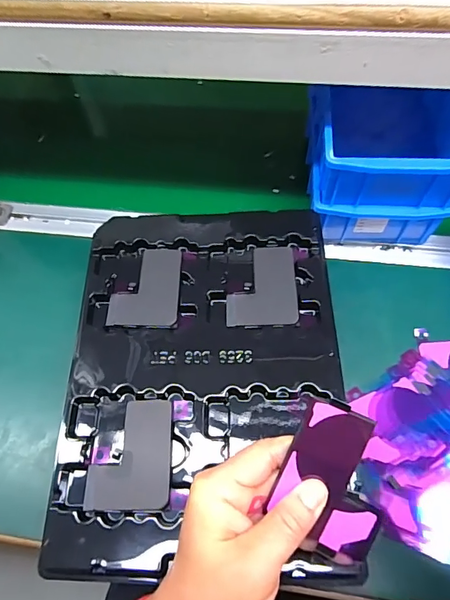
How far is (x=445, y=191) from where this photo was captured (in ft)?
1.253

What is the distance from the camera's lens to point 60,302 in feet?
1.473

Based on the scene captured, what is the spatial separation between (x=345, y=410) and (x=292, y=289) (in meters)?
0.149

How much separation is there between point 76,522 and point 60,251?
0.297m

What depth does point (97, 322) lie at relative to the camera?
358mm

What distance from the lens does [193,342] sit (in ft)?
1.131

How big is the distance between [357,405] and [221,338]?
0.138 metres

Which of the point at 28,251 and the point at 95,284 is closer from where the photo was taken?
the point at 95,284

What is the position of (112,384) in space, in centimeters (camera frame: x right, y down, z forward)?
(-8.8, 6.6, 32.9)

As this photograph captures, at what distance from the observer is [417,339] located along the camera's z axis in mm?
408

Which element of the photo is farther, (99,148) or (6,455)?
(99,148)

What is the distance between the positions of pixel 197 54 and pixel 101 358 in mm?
247

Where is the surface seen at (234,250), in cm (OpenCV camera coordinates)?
(0.9, -4.6, 39.5)

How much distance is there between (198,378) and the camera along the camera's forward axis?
0.330 metres

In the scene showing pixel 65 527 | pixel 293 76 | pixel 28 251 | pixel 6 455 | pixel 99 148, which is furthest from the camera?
pixel 99 148

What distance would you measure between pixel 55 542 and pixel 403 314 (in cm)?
35.2

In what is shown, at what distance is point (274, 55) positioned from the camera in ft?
1.004

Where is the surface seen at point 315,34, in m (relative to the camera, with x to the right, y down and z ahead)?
(0.062, -0.183, 0.293)

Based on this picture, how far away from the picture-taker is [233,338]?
1.136 ft

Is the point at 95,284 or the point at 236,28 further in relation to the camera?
the point at 95,284

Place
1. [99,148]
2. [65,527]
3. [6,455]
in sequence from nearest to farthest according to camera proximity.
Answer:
[65,527] < [6,455] < [99,148]

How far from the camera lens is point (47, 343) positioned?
422 mm

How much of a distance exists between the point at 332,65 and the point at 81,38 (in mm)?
190
